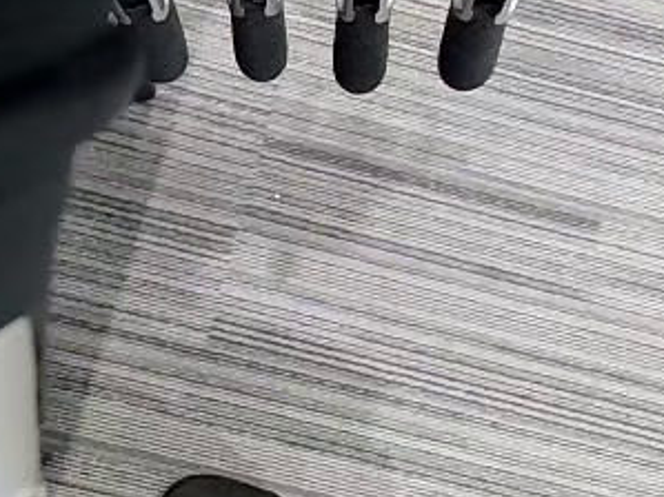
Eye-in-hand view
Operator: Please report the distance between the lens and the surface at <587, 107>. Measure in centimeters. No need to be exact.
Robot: 67 cm
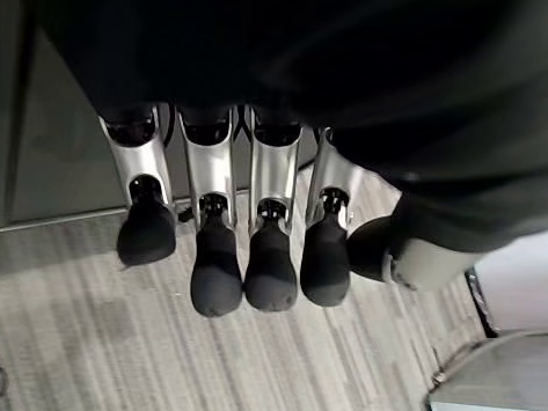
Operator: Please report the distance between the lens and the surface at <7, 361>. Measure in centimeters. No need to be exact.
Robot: 47 cm
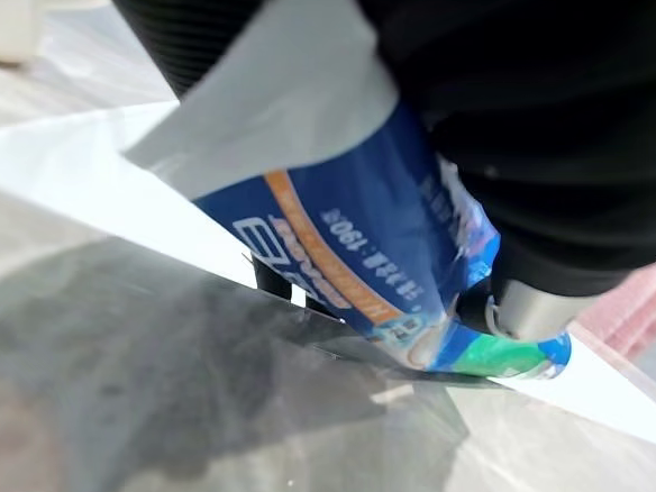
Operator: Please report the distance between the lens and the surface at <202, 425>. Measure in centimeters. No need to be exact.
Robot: 11 cm
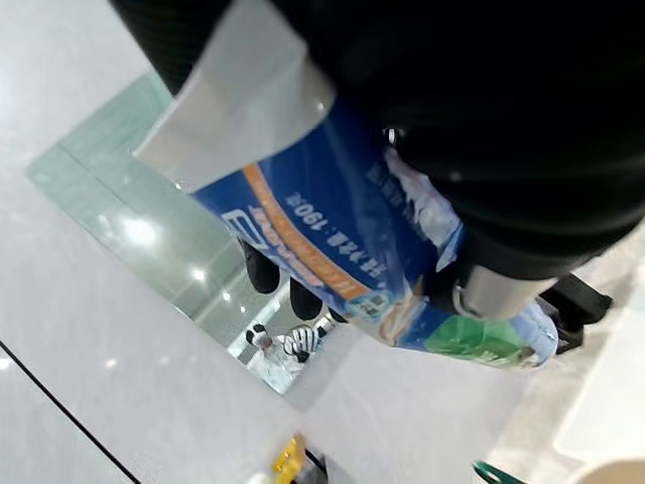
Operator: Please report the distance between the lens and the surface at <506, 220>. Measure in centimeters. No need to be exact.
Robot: 6 cm
